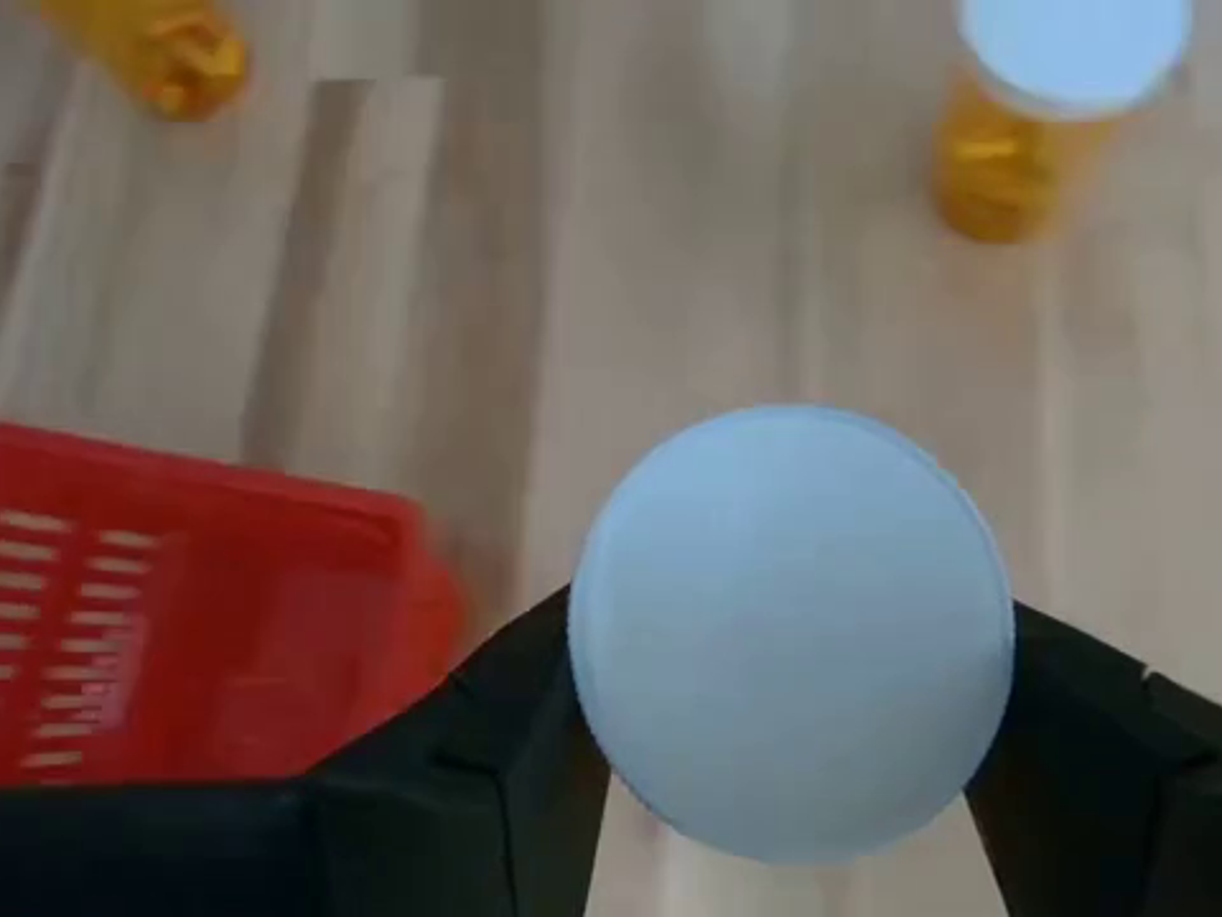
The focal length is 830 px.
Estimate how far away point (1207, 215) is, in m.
0.222
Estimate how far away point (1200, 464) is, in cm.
20.7
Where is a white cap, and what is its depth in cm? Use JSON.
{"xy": [787, 625], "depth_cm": 8.2}
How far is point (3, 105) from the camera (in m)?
0.276
